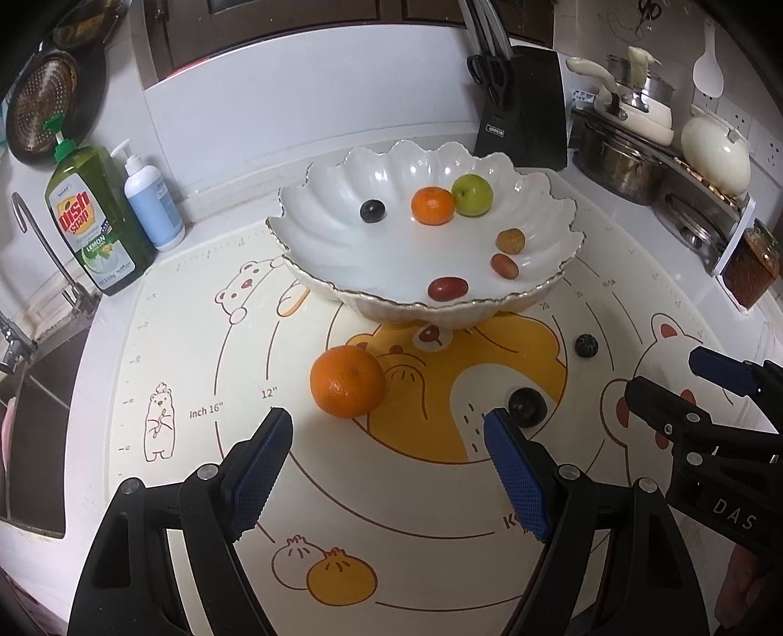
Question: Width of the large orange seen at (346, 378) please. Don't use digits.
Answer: five centimetres

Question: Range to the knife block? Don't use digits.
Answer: thirty-five centimetres

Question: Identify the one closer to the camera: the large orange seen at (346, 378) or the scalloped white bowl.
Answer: the large orange

